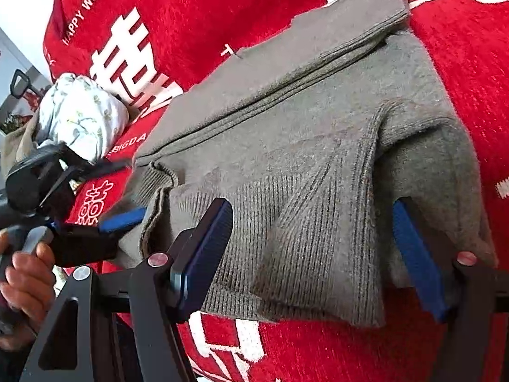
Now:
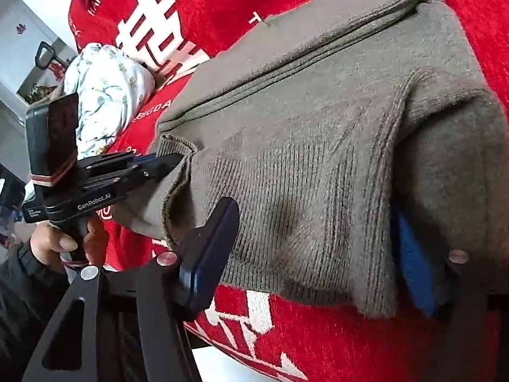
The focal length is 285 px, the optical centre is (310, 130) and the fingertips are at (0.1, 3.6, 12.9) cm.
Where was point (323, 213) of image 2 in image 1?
[303, 239]
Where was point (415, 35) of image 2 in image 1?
[385, 68]
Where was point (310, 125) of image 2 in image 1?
[286, 157]
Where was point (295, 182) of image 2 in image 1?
[276, 212]
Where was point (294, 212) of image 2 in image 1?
[278, 240]
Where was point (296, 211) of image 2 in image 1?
[279, 239]
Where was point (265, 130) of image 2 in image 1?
[243, 164]
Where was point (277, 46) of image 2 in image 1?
[250, 80]
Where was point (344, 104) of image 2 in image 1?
[319, 137]
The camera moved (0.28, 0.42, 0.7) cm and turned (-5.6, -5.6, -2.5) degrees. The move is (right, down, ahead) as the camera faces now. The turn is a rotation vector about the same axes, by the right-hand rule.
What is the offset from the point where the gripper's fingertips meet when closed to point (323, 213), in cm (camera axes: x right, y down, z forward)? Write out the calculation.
Match in image 1: (303, 239)
Lens distortion: small
With the camera's turn undone = (303, 239) rotated by (5.6, 5.6, 2.5) degrees = (327, 208)
Shift in y = 208 - 213 = -5 px, too small to triangulate
Depth by eye ≈ 11.0 cm
Right of the camera = (x - centre x) · depth / focal length = (323 - 310) · 11.0 / 285 = 0.5 cm
Down from the camera = (y - centre y) · depth / focal length = (213 - 130) · 11.0 / 285 = 3.2 cm
From the fingertips = (right, down, depth) - fingertips = (0.5, 3.2, 11.0) - (0.1, 3.6, 12.9) = (0.4, -0.4, -1.9) cm
If I closed now, would that point be between the fingertips? yes
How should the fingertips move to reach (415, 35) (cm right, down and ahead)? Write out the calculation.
Match in image 1: (385, 68)
Lens distortion: too large to triangulate
Depth by eye ≈ 17.8 cm
Right of the camera ≈ 7.1 cm
Down from the camera ≈ -6.5 cm
From the fingertips = (right, down, depth) - fingertips = (7.1, -6.5, 17.8) - (0.1, 3.6, 12.9) = (7.0, -10.1, 4.9) cm
If I closed now, would that point be between the fingertips? no
